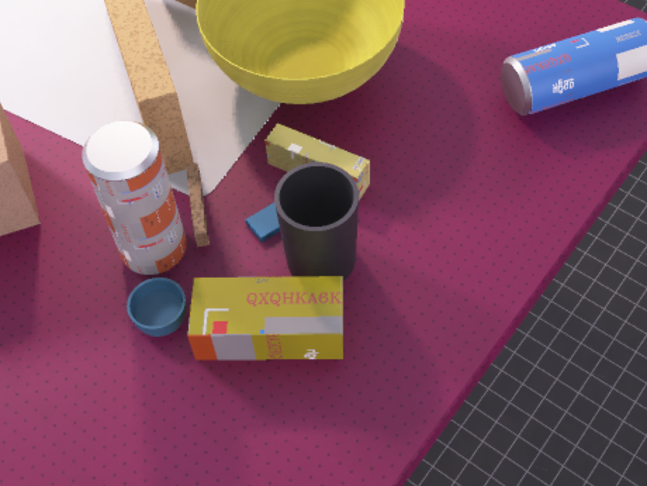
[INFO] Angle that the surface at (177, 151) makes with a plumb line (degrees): 0°
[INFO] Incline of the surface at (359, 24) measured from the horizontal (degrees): 42°
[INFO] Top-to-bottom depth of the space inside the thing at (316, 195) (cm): 8.3 centimetres
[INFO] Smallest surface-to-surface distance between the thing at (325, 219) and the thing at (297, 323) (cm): 1.1 centimetres
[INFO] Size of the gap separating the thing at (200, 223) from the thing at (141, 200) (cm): 0.8 centimetres
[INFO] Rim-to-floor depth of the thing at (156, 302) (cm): 1.4 centimetres
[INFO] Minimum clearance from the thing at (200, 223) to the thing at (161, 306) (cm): 4.2 centimetres
